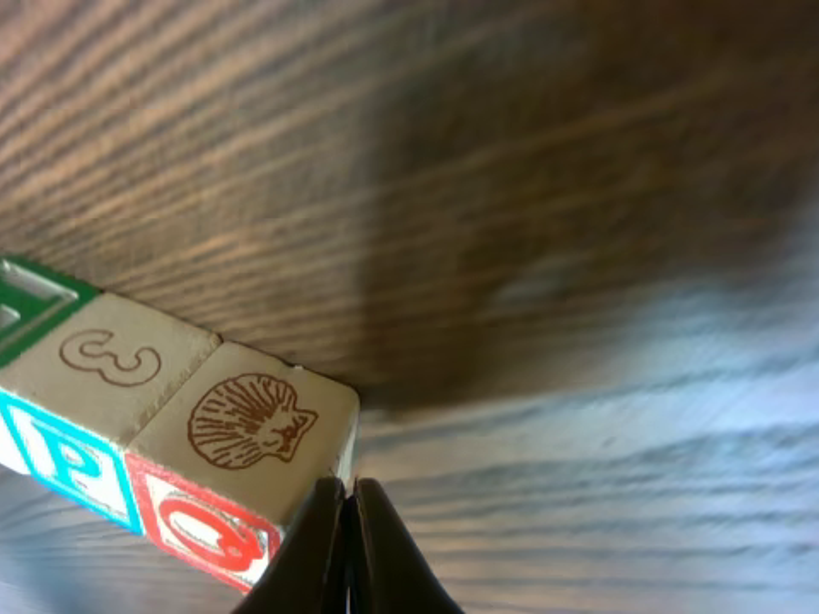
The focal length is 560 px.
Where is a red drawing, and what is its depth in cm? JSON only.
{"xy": [248, 420], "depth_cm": 9.6}
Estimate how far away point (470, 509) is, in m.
0.11
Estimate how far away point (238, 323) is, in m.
0.10
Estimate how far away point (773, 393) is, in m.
0.07
